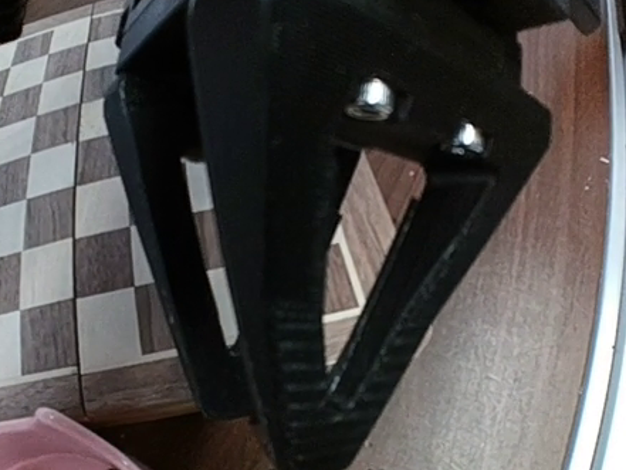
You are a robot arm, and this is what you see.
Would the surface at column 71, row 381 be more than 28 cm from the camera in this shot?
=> Nope.
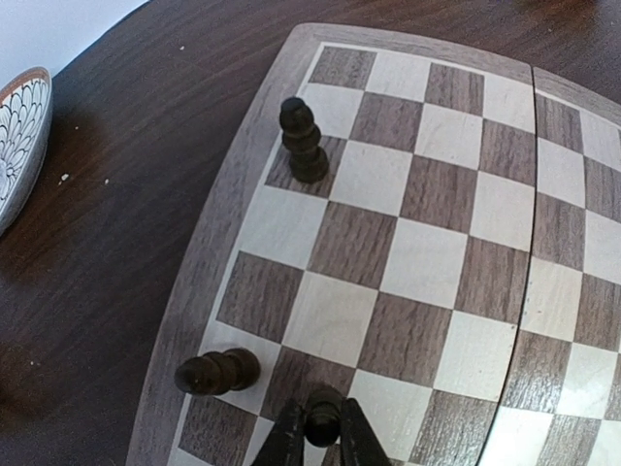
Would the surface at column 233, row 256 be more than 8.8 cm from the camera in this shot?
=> Yep.
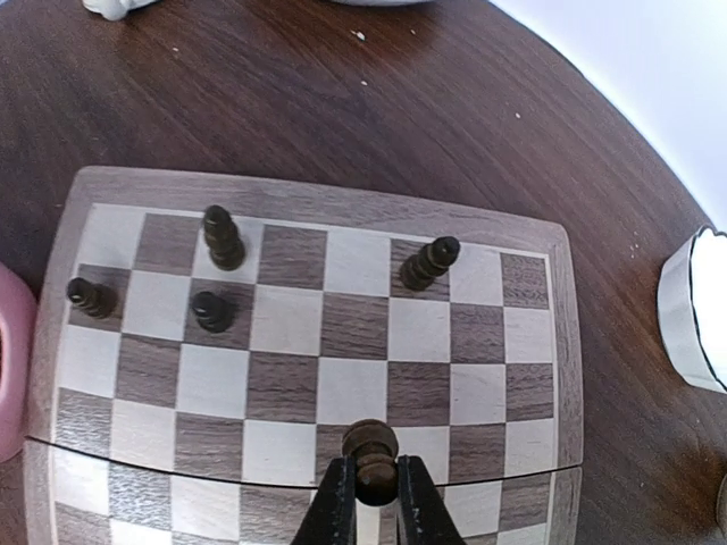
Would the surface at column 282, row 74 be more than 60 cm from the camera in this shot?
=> Nope.
